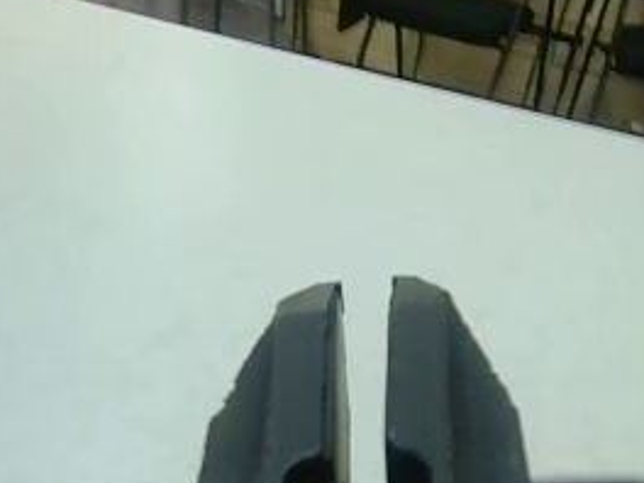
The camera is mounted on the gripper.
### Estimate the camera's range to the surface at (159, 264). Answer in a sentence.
The surface at (159, 264) appears at a camera distance of 14.3 in.

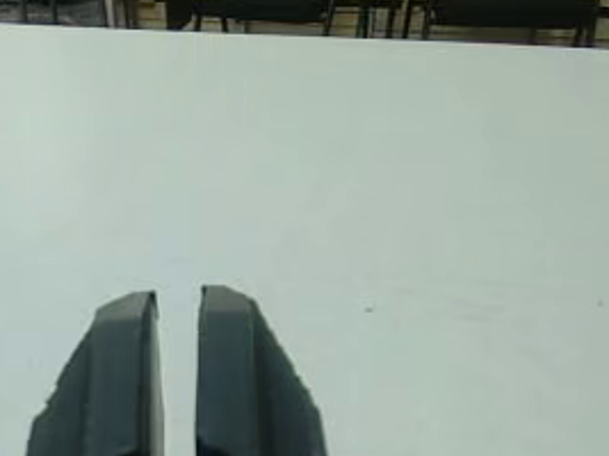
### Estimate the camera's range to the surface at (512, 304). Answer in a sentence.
The surface at (512, 304) appears at a camera distance of 9.9 in.

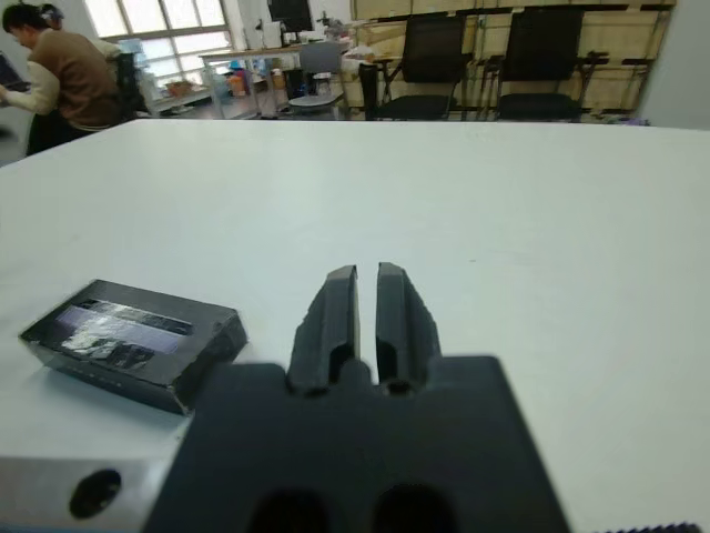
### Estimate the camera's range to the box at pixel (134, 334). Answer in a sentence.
The box at pixel (134, 334) appears at a camera distance of 7.3 in.

